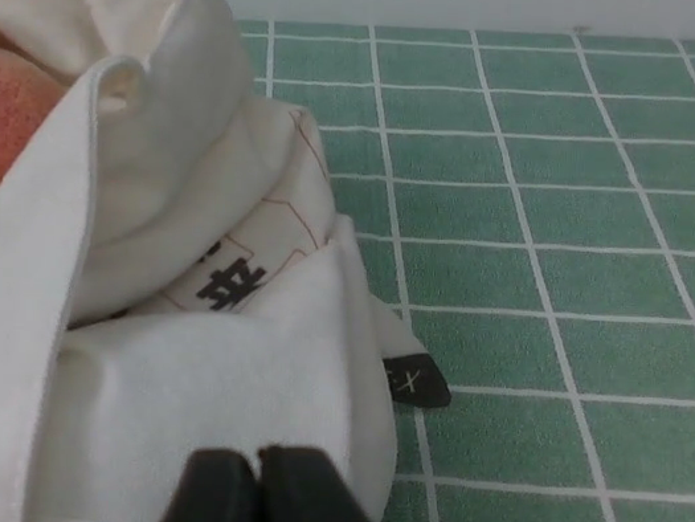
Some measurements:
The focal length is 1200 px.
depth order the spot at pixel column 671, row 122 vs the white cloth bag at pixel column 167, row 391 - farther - The spot at pixel column 671, row 122
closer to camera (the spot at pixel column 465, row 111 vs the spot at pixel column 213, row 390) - The spot at pixel column 213, row 390
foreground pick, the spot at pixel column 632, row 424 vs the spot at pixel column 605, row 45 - The spot at pixel column 632, row 424
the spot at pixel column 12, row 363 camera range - 23.6 cm
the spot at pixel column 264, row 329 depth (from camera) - 28.0 cm
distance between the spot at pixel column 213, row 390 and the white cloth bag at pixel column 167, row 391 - 1.0 cm
